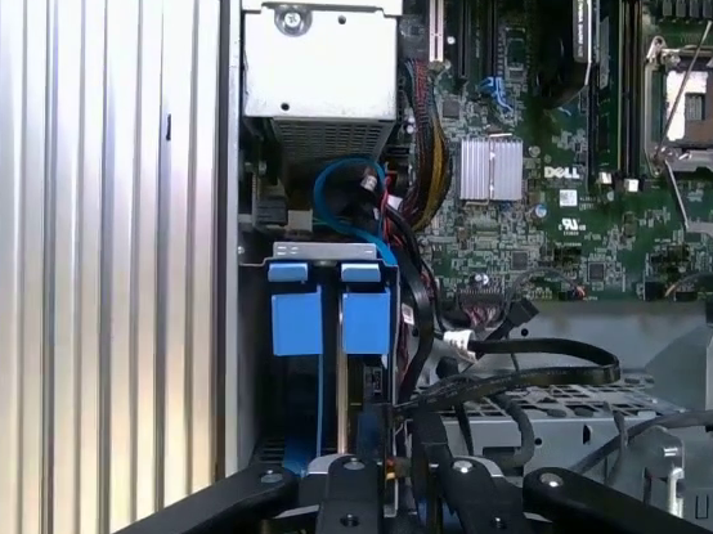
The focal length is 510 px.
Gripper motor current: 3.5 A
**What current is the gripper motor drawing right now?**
3.5 A

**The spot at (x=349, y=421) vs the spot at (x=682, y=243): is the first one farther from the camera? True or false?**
false

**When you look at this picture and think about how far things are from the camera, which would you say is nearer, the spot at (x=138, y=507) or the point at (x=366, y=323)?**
the point at (x=366, y=323)

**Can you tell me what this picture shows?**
It looks down into an open Dell computer with a green circuit board, bundles of cables, a silver metal box and blue plastic tabs, with a black gripper at the bottom edge and a ridged metallic surface on the left.

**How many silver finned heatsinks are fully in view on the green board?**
Just one

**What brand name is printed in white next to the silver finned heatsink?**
Dell

